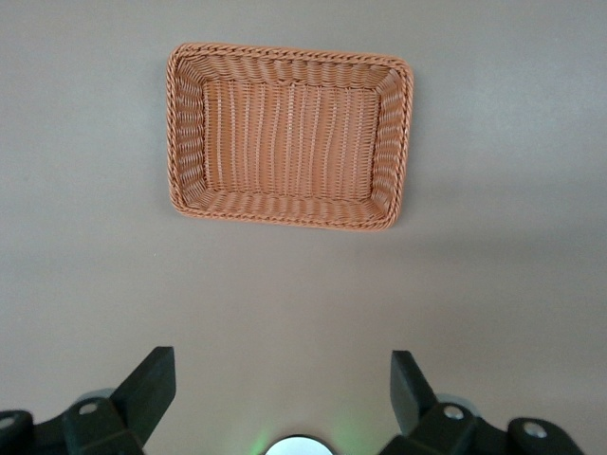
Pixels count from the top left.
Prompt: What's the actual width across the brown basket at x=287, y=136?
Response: 34.5 centimetres

